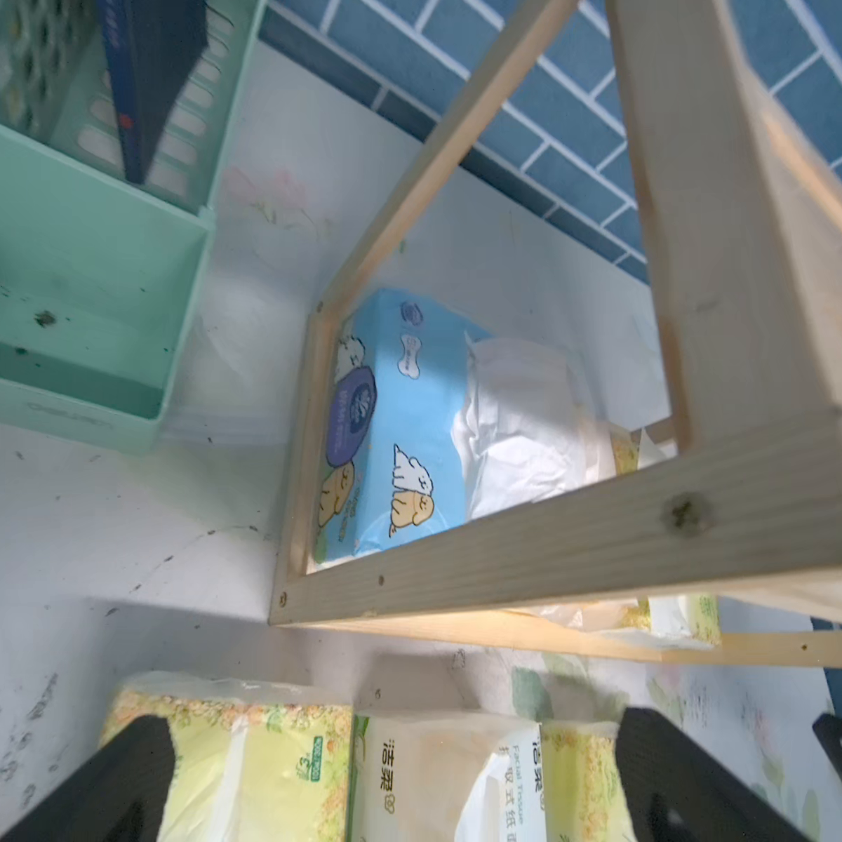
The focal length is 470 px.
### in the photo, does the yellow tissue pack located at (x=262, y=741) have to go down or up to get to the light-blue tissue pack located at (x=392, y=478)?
Up.

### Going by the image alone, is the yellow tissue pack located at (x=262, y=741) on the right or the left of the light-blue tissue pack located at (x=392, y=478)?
Left.

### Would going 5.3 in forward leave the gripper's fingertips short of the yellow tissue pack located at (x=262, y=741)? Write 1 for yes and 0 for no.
0

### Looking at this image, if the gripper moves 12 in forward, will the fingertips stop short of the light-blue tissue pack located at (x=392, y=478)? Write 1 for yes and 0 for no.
0

